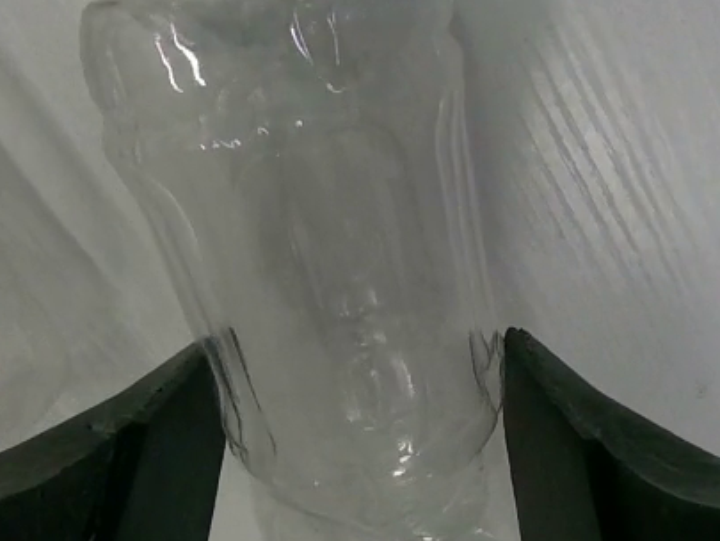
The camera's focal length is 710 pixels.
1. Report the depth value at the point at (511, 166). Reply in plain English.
In camera coordinates, the point at (511, 166) has a depth of 0.163 metres.
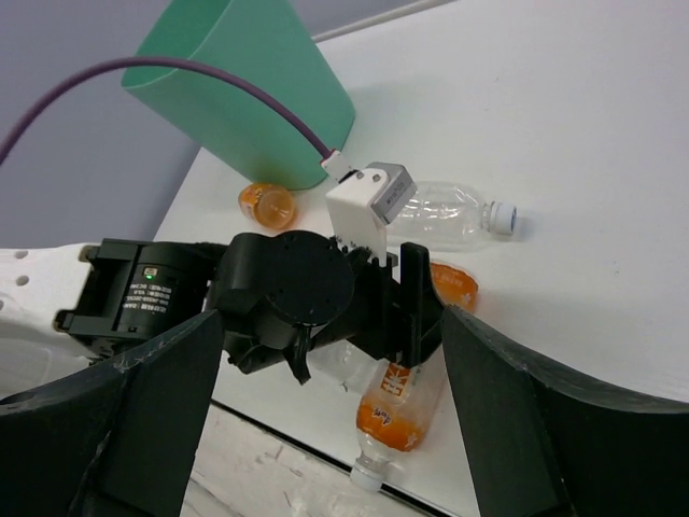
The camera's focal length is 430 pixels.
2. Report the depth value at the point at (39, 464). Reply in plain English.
In camera coordinates, the point at (39, 464) has a depth of 0.061 metres.
